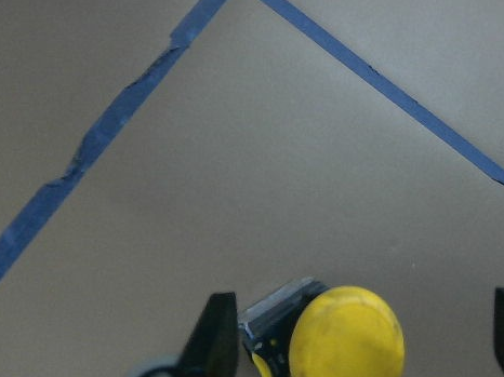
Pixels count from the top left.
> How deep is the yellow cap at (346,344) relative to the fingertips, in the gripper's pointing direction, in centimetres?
1.6
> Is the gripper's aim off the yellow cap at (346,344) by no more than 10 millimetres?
No
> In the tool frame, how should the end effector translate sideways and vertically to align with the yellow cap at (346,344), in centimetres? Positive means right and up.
(-0.4, -2.1)
